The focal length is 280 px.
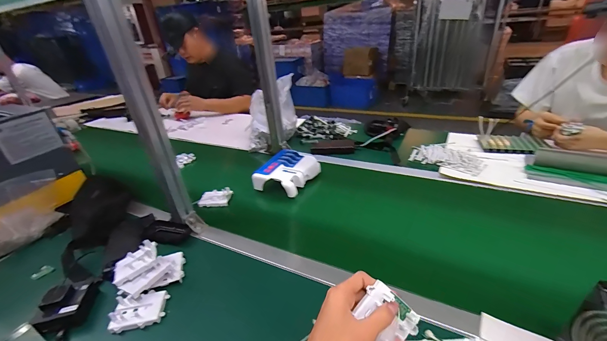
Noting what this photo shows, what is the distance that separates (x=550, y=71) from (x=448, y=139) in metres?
0.39

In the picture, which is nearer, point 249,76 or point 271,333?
point 271,333

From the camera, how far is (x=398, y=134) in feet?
3.46

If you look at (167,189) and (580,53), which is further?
(580,53)

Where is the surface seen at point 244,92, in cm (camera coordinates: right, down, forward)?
(-32.2, -43.0, 154.6)

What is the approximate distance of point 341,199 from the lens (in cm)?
84.2

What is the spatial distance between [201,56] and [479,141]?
4.288 ft

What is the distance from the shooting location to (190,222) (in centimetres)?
68.9

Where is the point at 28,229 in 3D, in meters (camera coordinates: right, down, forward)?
(-0.688, 0.148, 0.704)

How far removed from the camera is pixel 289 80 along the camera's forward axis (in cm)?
106.7

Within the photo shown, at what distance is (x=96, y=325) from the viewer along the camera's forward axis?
1.651ft

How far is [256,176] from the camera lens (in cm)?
78.2

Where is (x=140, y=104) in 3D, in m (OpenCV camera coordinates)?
(-0.301, -0.122, 0.520)

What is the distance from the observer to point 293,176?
2.573 feet

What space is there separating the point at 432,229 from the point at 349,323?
0.52 m

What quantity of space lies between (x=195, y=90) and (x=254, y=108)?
0.60m

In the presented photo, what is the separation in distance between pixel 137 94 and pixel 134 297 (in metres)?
0.37

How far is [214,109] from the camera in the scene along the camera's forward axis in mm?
1513

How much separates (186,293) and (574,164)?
0.99 meters

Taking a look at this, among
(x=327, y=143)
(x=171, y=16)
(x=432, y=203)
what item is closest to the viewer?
(x=432, y=203)

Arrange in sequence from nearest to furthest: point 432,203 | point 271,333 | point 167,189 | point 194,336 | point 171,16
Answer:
point 194,336, point 271,333, point 167,189, point 432,203, point 171,16

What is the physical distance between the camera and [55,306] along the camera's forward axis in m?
0.49
